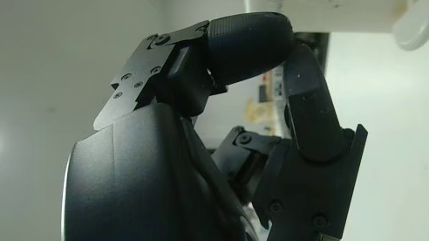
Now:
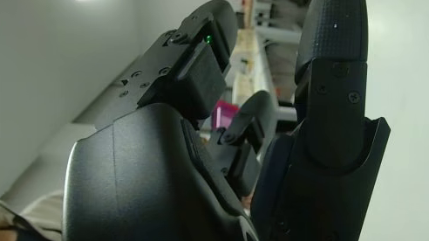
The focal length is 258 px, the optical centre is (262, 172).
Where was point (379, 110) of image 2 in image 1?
[362, 176]
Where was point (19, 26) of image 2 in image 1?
[81, 121]
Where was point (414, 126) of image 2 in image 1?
[384, 190]
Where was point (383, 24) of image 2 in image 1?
[355, 107]
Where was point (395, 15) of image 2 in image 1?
[361, 102]
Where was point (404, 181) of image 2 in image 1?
[385, 237]
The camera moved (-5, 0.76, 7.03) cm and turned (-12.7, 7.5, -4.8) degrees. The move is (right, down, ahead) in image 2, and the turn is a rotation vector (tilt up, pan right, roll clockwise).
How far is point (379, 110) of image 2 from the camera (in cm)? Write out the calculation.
Match in image 1: (362, 176)
Lens distortion: small
With the camera's turn undone = (362, 176) rotated by (12.7, -7.5, 4.8) degrees = (328, 126)
Parallax in x = 328 - 379 = -51 px
Pixels from centre = 328 - 262 = 66 px
Depth = (focal length * move right - pixels from centre * move ahead) / parallax = (258 * (-5) - 66 * 7.03) / (-51) = (-1290 - 463.98) / (-51) = -1753.98 / (-51) = 34.4 cm
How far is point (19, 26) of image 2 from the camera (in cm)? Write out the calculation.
Match in image 1: (81, 121)
Lens distortion: too large to triangulate
Depth by eye: about 229.6 cm
